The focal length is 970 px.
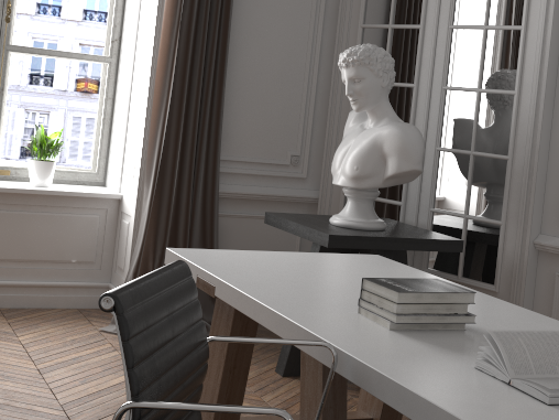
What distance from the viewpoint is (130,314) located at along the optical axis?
1.92 metres

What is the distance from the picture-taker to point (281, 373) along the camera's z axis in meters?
4.89

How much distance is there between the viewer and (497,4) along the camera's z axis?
4948mm

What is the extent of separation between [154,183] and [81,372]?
1223 millimetres

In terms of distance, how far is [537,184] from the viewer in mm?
4753

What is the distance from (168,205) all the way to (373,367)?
3394 millimetres

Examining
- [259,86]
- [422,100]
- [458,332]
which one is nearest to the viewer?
[458,332]

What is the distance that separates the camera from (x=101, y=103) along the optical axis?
6263mm

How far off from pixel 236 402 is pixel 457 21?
2699 millimetres

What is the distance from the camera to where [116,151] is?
6.02 metres

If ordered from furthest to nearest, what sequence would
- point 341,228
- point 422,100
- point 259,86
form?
point 259,86, point 422,100, point 341,228

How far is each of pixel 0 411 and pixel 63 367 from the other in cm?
69

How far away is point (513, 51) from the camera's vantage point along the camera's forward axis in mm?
4873

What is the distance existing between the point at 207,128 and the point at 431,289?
3112mm

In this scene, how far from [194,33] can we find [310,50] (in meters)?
0.78

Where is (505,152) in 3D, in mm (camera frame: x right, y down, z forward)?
(1154, -290, 4913)

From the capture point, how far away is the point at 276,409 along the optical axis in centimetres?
180

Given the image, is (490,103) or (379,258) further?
(490,103)

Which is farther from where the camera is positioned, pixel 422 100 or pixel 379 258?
pixel 422 100

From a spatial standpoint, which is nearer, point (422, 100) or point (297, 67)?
point (422, 100)

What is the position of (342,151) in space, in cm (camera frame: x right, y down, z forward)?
(32, -29, 487)

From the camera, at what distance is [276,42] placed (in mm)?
5808

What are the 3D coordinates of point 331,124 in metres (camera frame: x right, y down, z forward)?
(0.32, -0.52, 5.89)
